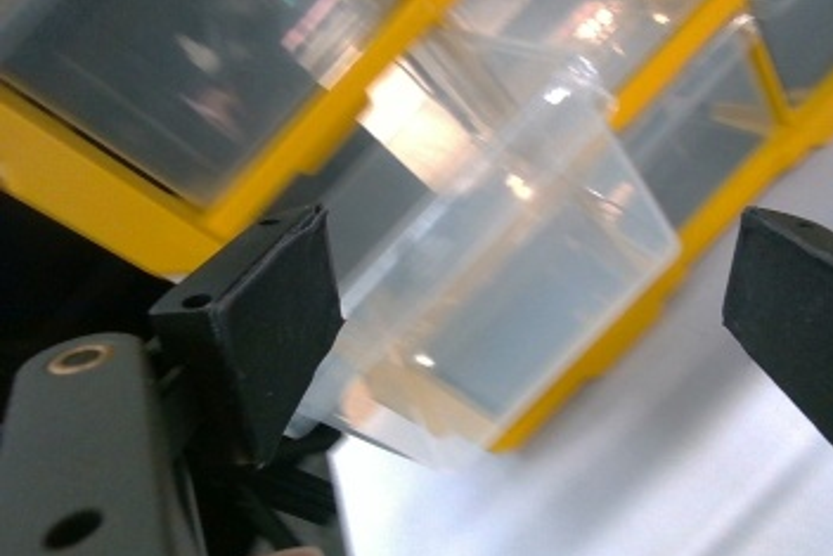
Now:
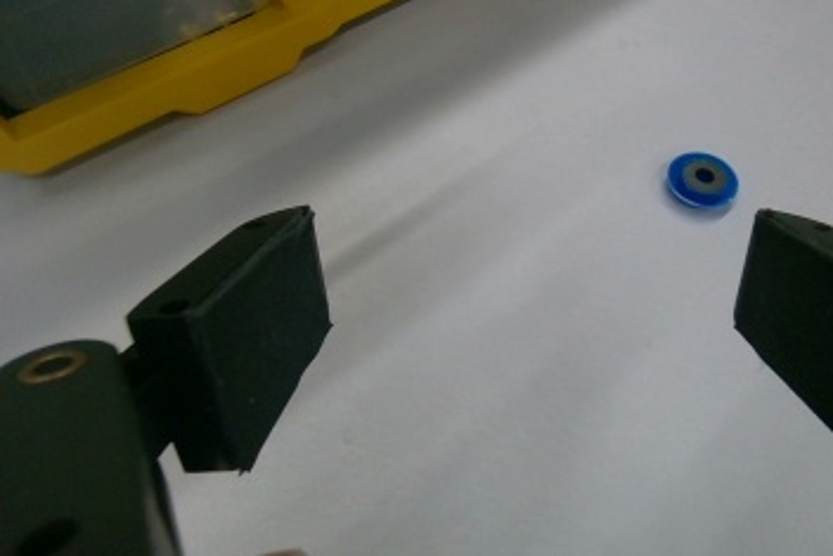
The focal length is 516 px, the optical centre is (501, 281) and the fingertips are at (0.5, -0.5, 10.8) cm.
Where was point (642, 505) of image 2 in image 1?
out of view
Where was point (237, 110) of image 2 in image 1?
[627, 365]
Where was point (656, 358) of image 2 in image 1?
out of view
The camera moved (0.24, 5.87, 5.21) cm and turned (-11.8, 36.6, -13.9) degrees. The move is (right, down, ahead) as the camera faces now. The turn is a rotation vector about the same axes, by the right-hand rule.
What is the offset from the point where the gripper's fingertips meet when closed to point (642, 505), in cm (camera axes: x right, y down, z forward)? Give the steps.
Same point in image 1: out of view, so can't triangulate
Depth ≈ 15.9 cm
Right of the camera = (x - centre x) · depth / focal length = (642 - 501) · 15.9 / 516 = 4.3 cm
Down from the camera = (y - centre y) · depth / focal length = (505 - 281) · 15.9 / 516 = 6.9 cm
From the fingertips = (right, down, depth) - fingertips = (4.3, 6.9, 15.9) - (0.5, -0.5, 10.8) = (3.8, 7.4, 5.1) cm
Between the fingers? no
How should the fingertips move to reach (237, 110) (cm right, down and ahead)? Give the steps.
Same point in image 1: (627, 365)
Lens distortion: small
Without the rotation = (627, 365) rotated by (11.8, -36.6, 13.9) degrees = (274, 243)
Parallax in y = 243 - 110 = 133 px
Pixels from centre = 243 - 281 = -38 px
Depth = (focal length · move down - pixels from centre · move ahead) / parallax = (516 · 5.87 - (-38) · 5.21) / 133 = (3028.92 - (-197.98)) / 133 = 3226.9 / 133 = 24.3 cm
Right of the camera ≈ -12.5 cm
Down from the camera ≈ -8.2 cm
From the fingertips = (right, down, depth) - fingertips = (-12.5, -8.2, 24.3) - (0.5, -0.5, 10.8) = (-13.0, -7.7, 13.5) cm
Between the fingers? no
